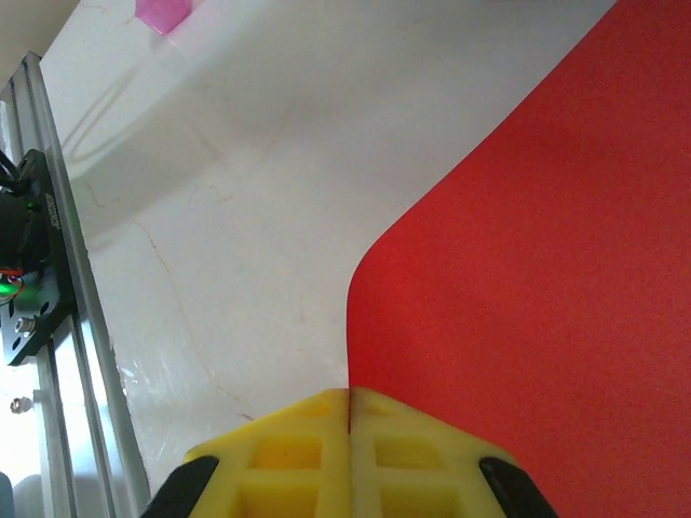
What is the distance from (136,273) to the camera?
24.7 centimetres

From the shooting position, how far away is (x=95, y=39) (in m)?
0.401

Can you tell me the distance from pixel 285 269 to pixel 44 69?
46.5cm

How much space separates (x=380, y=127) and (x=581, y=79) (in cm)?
7.4

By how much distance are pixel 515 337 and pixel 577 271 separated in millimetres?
26

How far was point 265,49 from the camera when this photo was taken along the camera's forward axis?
0.789 ft

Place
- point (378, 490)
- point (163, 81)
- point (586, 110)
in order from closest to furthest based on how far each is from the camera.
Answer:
point (378, 490), point (586, 110), point (163, 81)

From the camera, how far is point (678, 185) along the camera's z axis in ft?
0.375

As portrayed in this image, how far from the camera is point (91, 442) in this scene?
0.222 m

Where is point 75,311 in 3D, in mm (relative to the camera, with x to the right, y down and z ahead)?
(-177, 34, 278)

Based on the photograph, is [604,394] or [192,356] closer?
[604,394]

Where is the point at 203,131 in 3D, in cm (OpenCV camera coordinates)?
(-8.3, -7.6, 25.2)

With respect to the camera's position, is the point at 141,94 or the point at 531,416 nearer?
the point at 531,416

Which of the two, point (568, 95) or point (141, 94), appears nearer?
point (568, 95)

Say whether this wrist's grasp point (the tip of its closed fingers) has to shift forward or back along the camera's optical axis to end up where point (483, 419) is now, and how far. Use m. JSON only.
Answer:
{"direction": "forward", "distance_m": 0.030}

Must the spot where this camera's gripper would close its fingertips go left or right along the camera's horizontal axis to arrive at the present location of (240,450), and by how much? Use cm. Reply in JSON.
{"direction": "left", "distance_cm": 1.7}

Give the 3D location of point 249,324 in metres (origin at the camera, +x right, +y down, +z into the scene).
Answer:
(-0.041, 0.029, 0.186)

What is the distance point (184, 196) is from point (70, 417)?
141 millimetres

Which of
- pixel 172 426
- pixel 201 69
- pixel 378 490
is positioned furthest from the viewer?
pixel 201 69

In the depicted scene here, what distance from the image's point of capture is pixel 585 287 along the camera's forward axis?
119 millimetres

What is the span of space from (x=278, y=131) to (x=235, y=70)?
68 millimetres

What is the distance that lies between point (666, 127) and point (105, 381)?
0.273 meters

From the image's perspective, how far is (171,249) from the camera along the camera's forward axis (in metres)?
0.235

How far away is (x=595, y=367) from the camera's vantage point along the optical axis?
113 mm

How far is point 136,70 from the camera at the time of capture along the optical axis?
0.329 metres

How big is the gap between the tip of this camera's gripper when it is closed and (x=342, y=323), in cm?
6.7

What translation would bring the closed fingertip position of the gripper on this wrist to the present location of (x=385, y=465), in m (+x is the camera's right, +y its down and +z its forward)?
(0.006, 0.002, -0.022)
